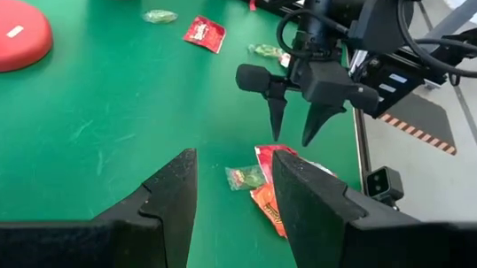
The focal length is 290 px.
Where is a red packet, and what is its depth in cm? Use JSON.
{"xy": [206, 33], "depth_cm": 58.9}
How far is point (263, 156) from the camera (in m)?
0.447
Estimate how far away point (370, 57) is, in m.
0.741
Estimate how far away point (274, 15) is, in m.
0.718
